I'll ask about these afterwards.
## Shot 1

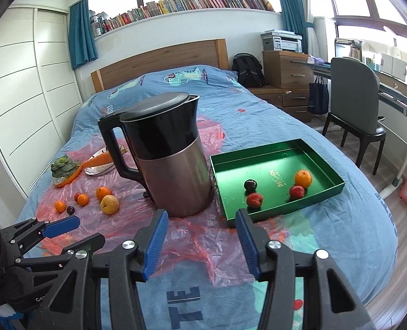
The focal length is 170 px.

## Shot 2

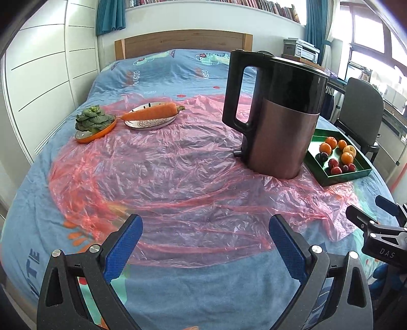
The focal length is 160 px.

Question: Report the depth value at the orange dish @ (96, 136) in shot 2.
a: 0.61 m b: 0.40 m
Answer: b

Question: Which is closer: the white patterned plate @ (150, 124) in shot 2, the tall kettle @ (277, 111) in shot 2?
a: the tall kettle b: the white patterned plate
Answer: a

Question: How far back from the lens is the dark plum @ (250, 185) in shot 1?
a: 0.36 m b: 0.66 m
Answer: a

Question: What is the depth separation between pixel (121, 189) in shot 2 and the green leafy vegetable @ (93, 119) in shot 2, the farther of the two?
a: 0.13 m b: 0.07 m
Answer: a

